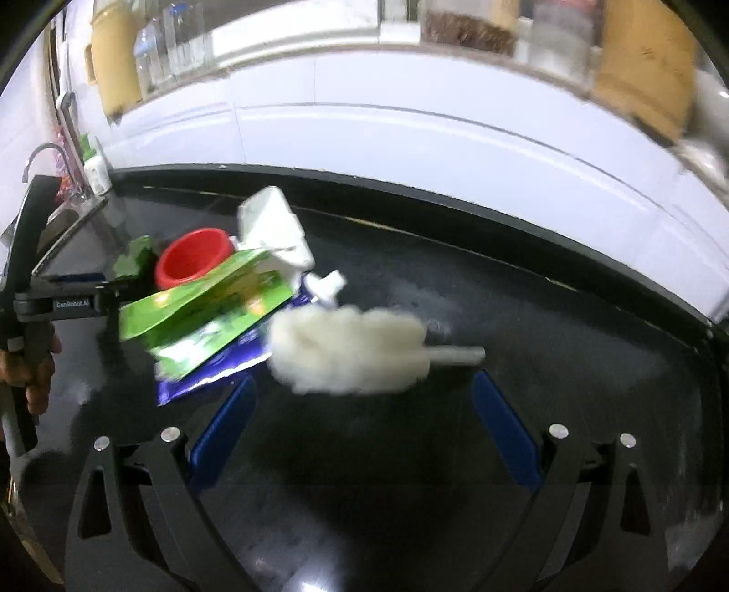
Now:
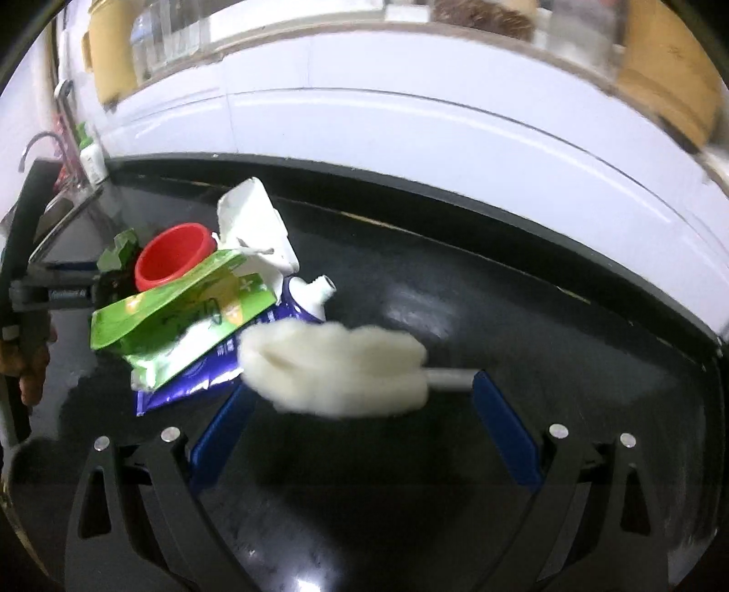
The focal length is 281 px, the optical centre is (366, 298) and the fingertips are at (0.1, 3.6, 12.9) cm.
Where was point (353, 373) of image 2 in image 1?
[366, 349]
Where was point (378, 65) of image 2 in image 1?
[377, 82]
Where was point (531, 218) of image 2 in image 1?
[519, 217]
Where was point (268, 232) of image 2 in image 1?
[286, 233]
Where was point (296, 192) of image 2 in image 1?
[303, 200]
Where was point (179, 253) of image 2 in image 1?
[201, 255]
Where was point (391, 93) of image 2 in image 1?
[389, 107]
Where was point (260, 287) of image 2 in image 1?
[280, 281]
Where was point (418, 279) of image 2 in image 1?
[418, 278]
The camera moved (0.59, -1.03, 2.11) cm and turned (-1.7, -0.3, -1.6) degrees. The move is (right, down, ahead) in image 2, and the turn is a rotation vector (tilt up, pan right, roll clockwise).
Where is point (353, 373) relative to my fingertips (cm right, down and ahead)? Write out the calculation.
Same point in image 1: (366, 349)
Lens distortion: too large to triangulate
Depth by eye ≈ 10.6 cm
Right of the camera = (x - centre x) · depth / focal length = (353 - 366) · 10.6 / 281 = -0.5 cm
Down from the camera = (y - centre y) · depth / focal length = (373 - 298) · 10.6 / 281 = 2.8 cm
From the fingertips = (right, down, depth) - fingertips = (-0.5, 2.8, 10.6) - (0.1, 3.6, 12.9) = (-0.6, -0.8, -2.3) cm
Between the fingers? maybe
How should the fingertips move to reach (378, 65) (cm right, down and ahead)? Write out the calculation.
Same point in image 1: (377, 82)
Lens distortion: too large to triangulate
Depth by eye ≈ 15.1 cm
Right of the camera ≈ 0.9 cm
Down from the camera ≈ -17.0 cm
From the fingertips = (right, down, depth) - fingertips = (0.9, -17.0, 15.1) - (0.1, 3.6, 12.9) = (0.8, -20.6, 2.2) cm
Between the fingers? no
